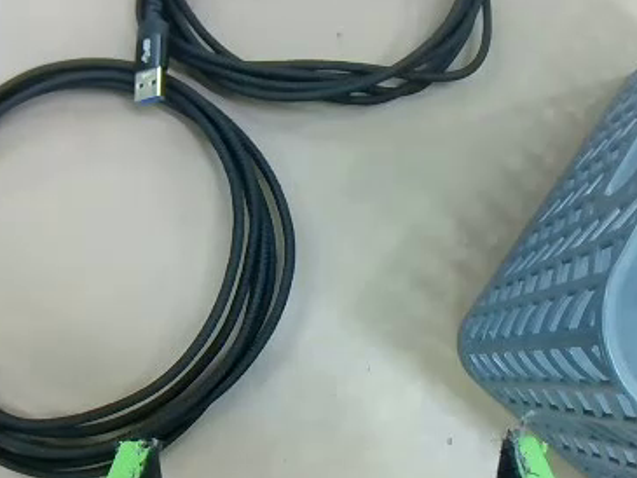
From where this photo was taken, how far away is pixel (606,360)? Report lengths in cm. Roughly is fine.
Answer:
Approx. 14 centimetres
At what distance from the camera does pixel (273,211) appear? Report lengths in cm. Roughly is fine.
Answer:
Approx. 26 centimetres
What's the camera depth reading for pixel (173,468)? Report lengths in cm. Roughly is fine.
Answer:
Approx. 23 centimetres
Measure how far pixel (143,225) and pixel (341,445) are from each other. Report lengths in cm. Roughly is fine.
Answer:
Approx. 12 centimetres
distance camera pixel (143,225)
Report lengths in cm. Roughly is fine.
Answer:
Approx. 25 centimetres
